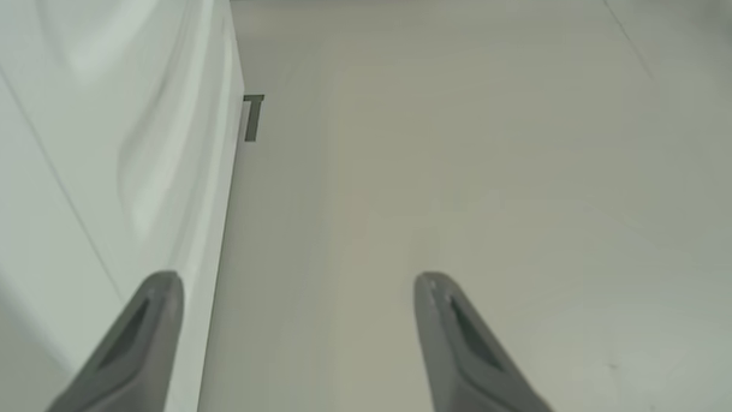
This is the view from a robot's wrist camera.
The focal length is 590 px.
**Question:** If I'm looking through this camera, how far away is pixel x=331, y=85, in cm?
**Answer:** 70.9

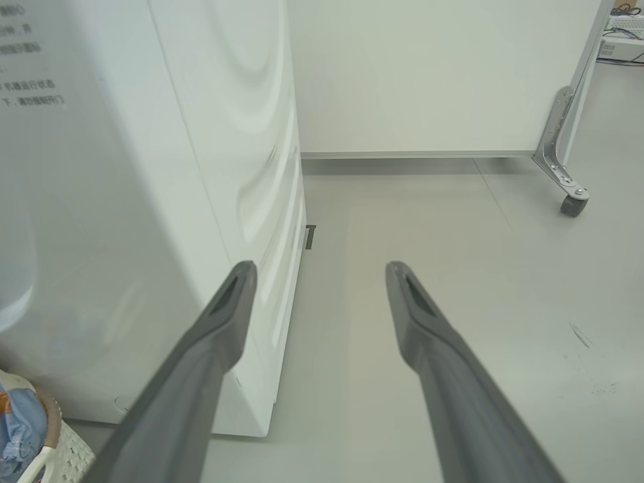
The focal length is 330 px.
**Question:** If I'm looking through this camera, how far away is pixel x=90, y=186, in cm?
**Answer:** 14.9

